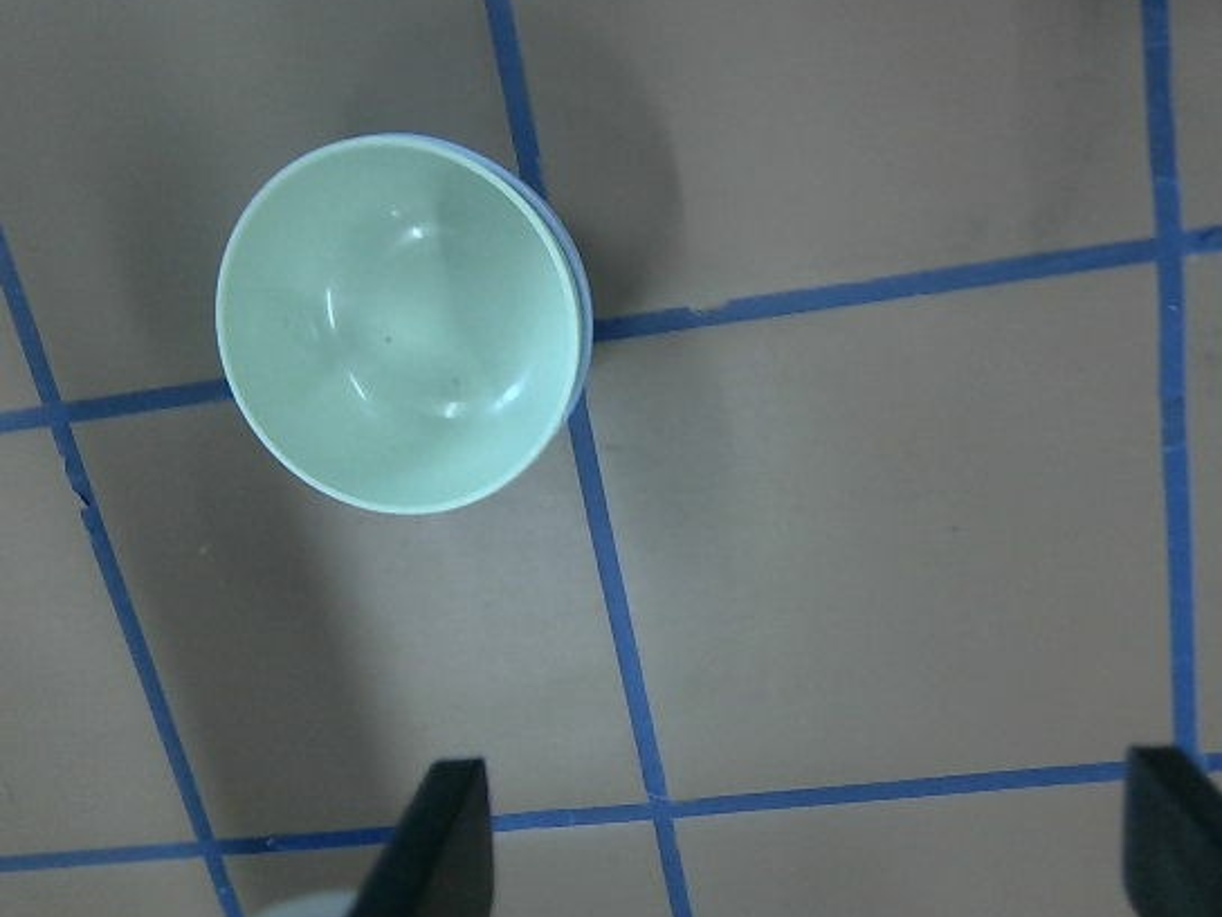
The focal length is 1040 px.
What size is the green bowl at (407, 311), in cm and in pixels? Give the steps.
Real span ≈ 13.5 cm
Edge pixels: (247, 207), (551, 435)
Span in the image = √((551 - 247)² + (435 - 207)²) = 380 px
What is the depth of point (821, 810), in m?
0.496
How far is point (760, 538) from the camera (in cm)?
45.8
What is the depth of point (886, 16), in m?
0.390
